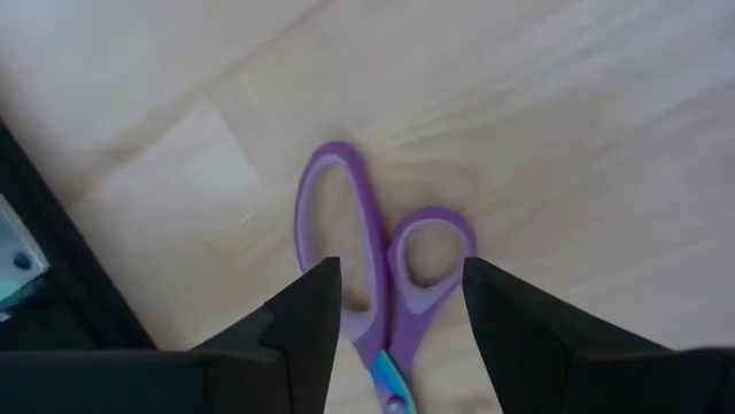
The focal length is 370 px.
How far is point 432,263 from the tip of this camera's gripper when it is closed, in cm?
5.0

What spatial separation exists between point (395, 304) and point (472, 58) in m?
0.101

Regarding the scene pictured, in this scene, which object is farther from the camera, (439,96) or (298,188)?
(298,188)

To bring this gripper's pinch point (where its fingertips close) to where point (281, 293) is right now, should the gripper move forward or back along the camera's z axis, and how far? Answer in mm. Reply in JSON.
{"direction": "back", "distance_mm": 28}

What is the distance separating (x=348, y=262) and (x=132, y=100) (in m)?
0.125

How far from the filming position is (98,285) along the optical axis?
199 millimetres

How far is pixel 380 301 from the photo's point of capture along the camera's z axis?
0.158m

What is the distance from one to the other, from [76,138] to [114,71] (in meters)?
0.044

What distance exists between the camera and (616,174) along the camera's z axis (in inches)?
5.13

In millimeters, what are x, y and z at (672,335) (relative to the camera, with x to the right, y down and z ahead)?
(115, 48, 141)

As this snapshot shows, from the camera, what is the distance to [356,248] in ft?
0.536

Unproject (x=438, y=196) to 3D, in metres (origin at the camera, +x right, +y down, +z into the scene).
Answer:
(0.027, -0.006, 0.148)

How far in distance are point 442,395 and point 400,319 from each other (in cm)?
4.8

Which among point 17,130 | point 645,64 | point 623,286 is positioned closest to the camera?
point 645,64

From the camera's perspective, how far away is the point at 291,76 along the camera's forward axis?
14.9 centimetres

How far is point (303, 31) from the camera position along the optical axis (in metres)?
0.143

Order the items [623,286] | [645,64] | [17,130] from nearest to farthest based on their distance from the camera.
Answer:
[645,64] < [623,286] < [17,130]

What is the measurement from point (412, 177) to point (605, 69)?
0.245 ft

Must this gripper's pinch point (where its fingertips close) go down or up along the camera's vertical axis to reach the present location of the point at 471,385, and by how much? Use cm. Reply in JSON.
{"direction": "down", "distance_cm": 6.1}

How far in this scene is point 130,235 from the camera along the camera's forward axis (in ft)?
0.636

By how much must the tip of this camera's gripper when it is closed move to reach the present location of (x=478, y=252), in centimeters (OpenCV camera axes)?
(3.4, -0.2, 4.1)

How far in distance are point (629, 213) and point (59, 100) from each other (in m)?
0.257

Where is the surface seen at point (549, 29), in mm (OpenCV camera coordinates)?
(60, -60, 123)

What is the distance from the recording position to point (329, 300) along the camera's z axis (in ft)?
0.281

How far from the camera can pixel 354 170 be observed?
148 millimetres

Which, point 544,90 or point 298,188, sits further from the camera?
point 298,188
